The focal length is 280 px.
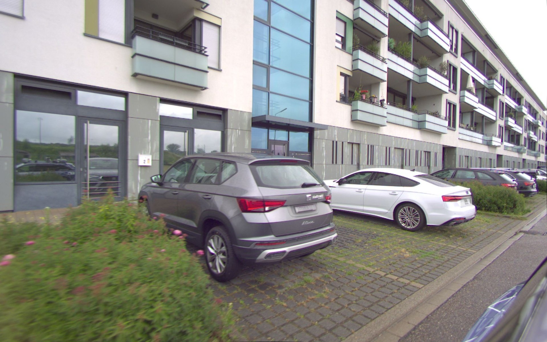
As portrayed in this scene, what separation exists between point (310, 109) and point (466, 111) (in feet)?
95.4

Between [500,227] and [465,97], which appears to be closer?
[500,227]

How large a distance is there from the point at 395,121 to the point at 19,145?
20217 millimetres

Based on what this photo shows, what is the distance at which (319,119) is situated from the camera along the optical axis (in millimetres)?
14489

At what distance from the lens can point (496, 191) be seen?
31.3 feet

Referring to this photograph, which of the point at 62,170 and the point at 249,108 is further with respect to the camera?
the point at 249,108

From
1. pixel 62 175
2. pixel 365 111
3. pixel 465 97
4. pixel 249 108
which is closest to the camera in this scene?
pixel 62 175

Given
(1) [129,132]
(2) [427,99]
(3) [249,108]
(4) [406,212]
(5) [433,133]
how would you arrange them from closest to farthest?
(4) [406,212] → (1) [129,132] → (3) [249,108] → (5) [433,133] → (2) [427,99]

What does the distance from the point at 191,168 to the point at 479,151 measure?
128 ft

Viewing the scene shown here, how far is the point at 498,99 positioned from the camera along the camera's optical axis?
3986 centimetres

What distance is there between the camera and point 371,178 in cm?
763

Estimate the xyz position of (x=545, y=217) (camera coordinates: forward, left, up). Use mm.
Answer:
(8927, -8692, -1505)

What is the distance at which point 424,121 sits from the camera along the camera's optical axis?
22.4 metres

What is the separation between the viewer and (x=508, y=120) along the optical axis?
4277 cm

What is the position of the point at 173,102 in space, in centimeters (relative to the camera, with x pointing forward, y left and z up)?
(974, 333, 217)

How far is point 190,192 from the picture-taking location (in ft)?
13.4

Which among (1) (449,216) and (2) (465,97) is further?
(2) (465,97)

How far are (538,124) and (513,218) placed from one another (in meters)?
81.1

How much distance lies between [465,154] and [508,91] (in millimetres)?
28370

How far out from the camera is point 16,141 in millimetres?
7124

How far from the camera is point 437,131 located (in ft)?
80.4

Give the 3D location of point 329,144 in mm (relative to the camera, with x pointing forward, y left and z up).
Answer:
(15018, -3151, 1177)

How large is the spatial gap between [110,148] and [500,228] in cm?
1097
